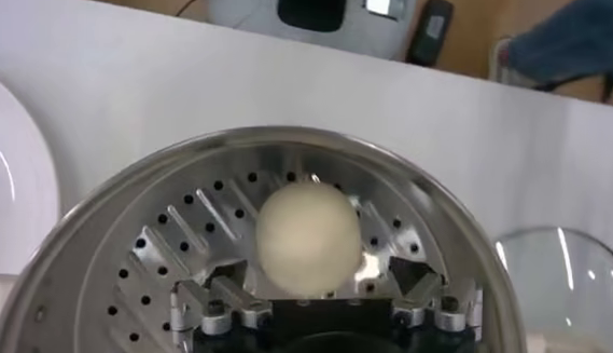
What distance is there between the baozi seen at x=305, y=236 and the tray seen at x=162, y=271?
Around 11.6 centimetres

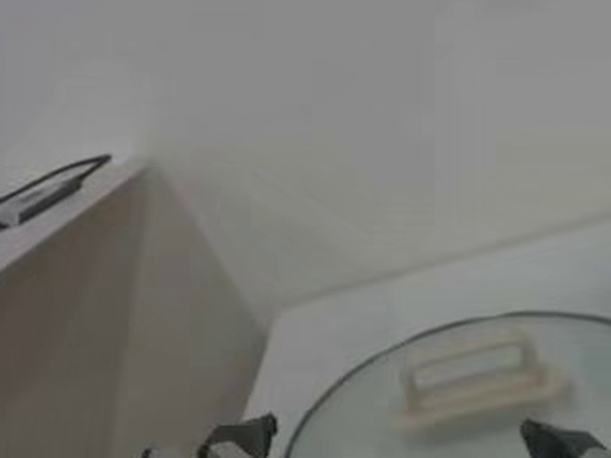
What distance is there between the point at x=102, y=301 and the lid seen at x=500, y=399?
Around 49.6 centimetres

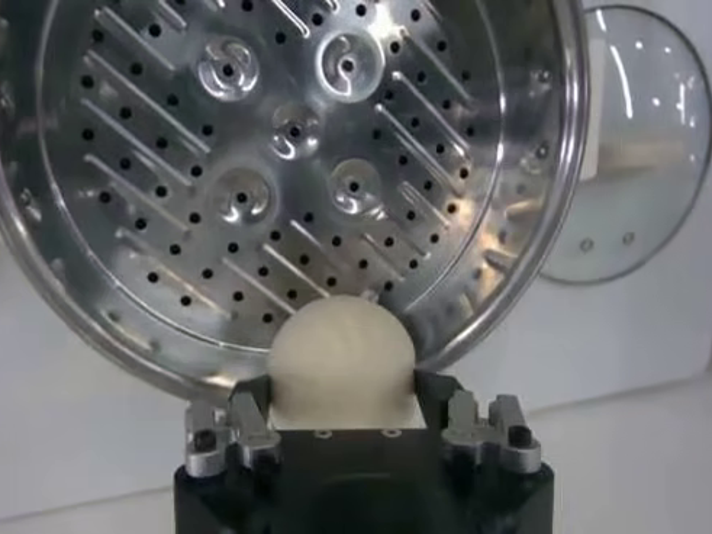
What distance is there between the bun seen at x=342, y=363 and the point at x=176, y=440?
Around 32.4 centimetres

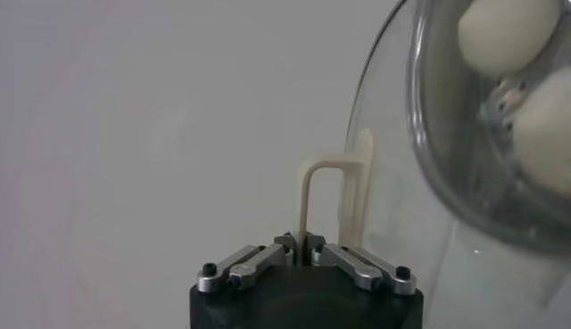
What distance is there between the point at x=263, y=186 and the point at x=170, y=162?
Around 16.6 centimetres

